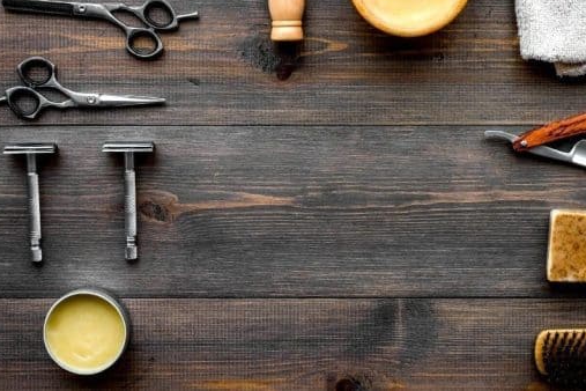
The 3D distance between the metal tin located at [104, 299] and the thinning scissors located at [105, 12] comes to 0.24m.
Along the camera's viewing axis, the metal tin is 0.97m out.
Measured from the camera, the thinning scissors located at [105, 12] is 0.98m away.
The camera is separated from the safety razor located at [32, 189] by 0.98m.
